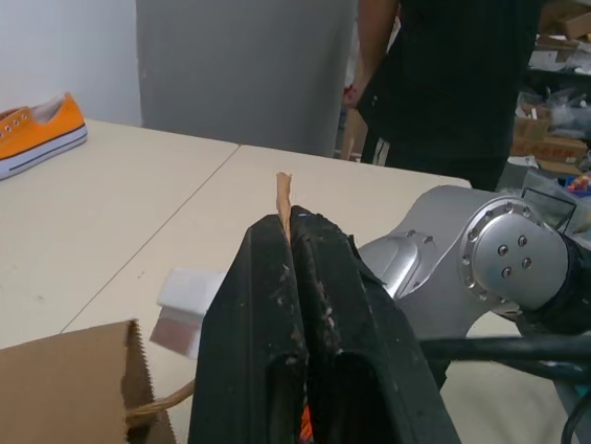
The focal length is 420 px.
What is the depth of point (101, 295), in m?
0.397
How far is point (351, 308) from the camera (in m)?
0.062
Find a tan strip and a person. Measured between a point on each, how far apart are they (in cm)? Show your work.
Tan strip: at (283, 190), depth ≈ 10.4 cm
Person: at (466, 47), depth ≈ 86.8 cm
Offset across the image ≈ 53.1 cm
Depth offset = 86.8 - 10.4 = 76.4 cm
Straight-line distance = √(offset across the image² + depth offset²) = √(53.1² + 76.4²) = 93.0 cm
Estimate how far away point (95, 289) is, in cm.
40.7
